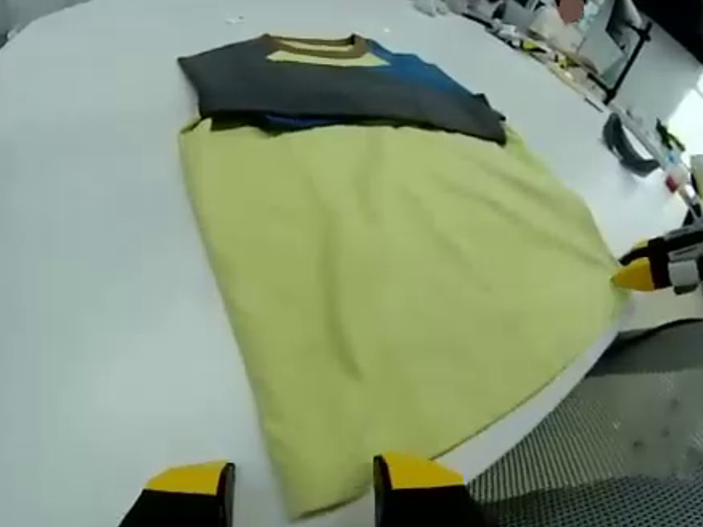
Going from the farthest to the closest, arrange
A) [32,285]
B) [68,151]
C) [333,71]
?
[333,71] → [68,151] → [32,285]

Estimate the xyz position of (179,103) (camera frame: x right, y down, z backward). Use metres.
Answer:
(-0.133, -0.136, -0.231)

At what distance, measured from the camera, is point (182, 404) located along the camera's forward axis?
4.59 inches

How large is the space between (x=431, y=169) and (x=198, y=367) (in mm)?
212

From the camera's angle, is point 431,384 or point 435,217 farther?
point 435,217

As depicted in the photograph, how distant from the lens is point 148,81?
0.812 feet

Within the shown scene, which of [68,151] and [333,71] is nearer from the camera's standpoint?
[68,151]

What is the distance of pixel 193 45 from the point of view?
1.024ft

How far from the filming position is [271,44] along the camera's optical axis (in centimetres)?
32.9

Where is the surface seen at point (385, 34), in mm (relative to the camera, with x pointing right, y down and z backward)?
(71, -393, -487)

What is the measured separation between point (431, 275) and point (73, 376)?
0.624 feet

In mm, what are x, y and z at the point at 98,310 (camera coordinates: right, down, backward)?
(-117, 19, -126)

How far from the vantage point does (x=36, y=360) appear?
0.10m

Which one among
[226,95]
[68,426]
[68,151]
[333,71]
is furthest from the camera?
[333,71]

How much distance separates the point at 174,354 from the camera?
0.13 metres

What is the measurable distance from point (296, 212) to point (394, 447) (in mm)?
131

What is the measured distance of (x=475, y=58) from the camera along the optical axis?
1.902 feet

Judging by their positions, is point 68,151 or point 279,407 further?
point 68,151

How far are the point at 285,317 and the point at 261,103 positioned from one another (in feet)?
0.56

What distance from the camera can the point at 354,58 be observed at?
354mm

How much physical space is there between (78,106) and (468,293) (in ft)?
1.14

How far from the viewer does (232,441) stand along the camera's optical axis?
0.376ft

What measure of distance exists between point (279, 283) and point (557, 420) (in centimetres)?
18.0
